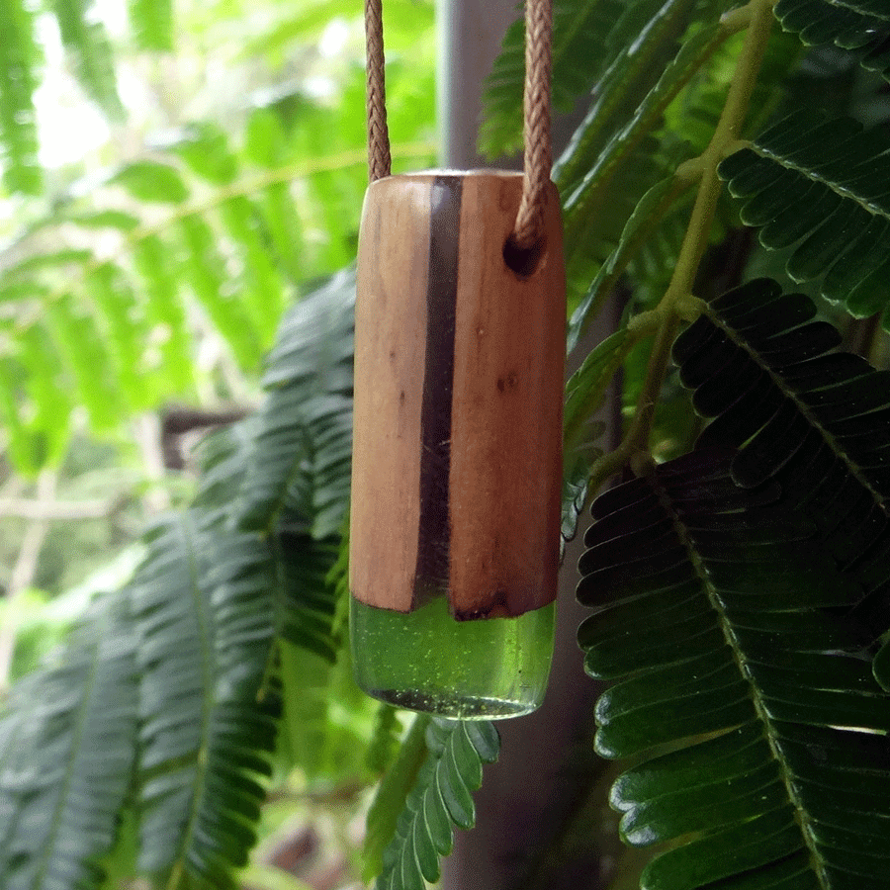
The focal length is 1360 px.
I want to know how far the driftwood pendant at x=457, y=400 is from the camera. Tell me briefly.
Looks like 0.11 metres.

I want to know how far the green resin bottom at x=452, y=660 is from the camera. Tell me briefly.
Looks like 0.11 metres.

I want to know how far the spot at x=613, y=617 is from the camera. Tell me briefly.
Looks like 0.11 metres.

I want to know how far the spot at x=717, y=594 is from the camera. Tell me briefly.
Looks like 0.11 metres.

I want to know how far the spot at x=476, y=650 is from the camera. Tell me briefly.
Looks like 0.11 metres.

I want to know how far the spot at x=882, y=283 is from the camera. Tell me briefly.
Looks like 0.11 metres.

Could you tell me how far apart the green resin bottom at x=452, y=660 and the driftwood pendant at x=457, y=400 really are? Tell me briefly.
About 0.02 metres, straight-line.

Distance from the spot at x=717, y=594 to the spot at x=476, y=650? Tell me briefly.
Around 0.02 metres, point to point.

